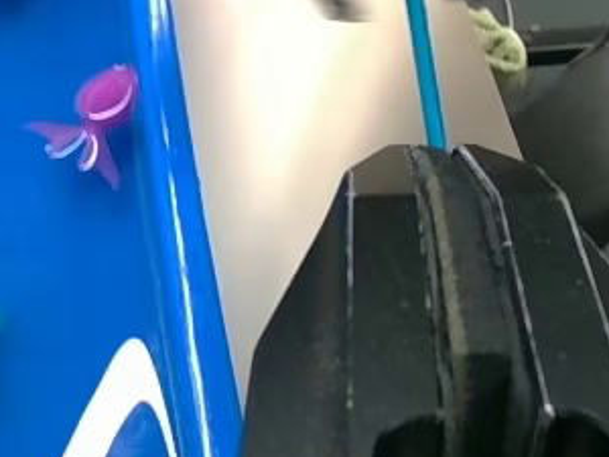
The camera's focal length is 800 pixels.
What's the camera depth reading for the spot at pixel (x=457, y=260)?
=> 66 mm.
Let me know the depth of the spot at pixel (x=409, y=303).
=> 62 mm.
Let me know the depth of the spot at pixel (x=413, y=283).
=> 64 mm.
